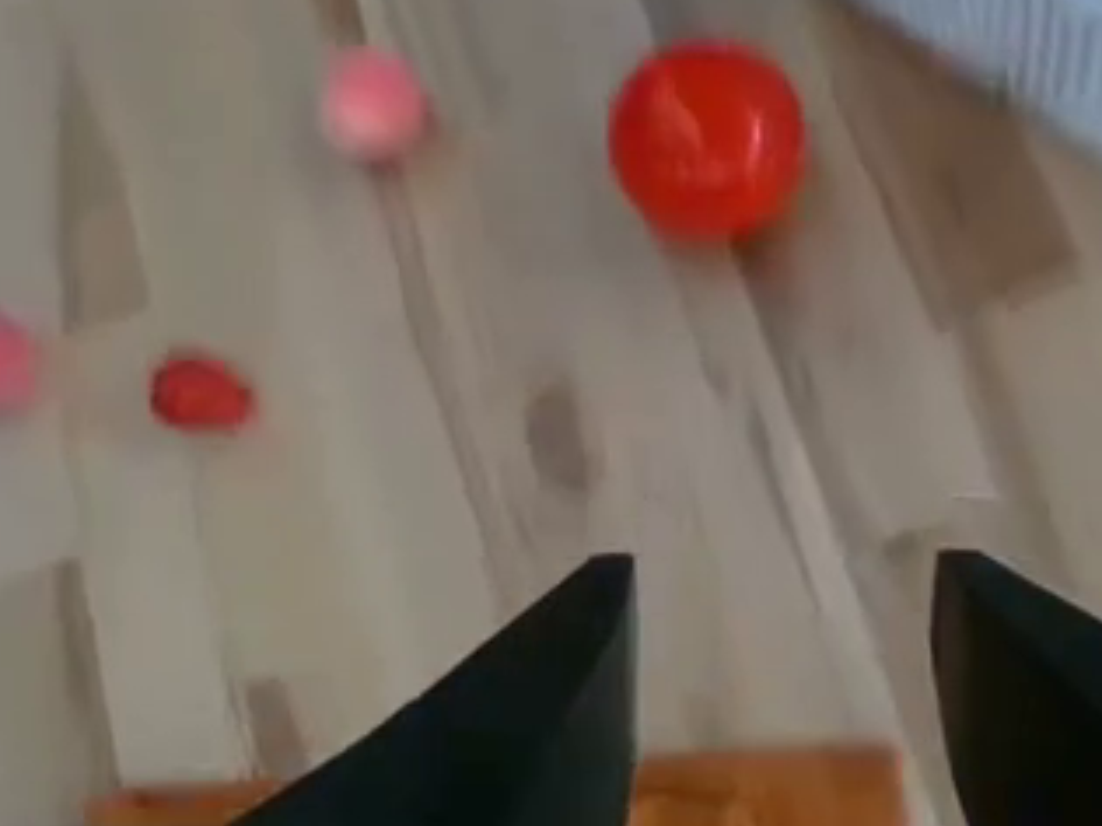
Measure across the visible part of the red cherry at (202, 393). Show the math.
Physical size ≈ 2.7 cm
Endpoints: (152, 393), (250, 393)
Size in the image = 250 - 152 = 98 px
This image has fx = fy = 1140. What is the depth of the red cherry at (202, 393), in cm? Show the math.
Distance from the camera = focal length × physical size / size in the image = 1140 × 2.7 / 98 = 31.4 cm
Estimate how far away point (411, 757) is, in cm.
6.6
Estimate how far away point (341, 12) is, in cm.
37.5
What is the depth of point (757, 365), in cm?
32.0
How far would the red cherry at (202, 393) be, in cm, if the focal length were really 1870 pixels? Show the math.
Distance from the camera = focal length × physical size / size in the image = 1870 × 2.7 / 98 = 51.5 cm
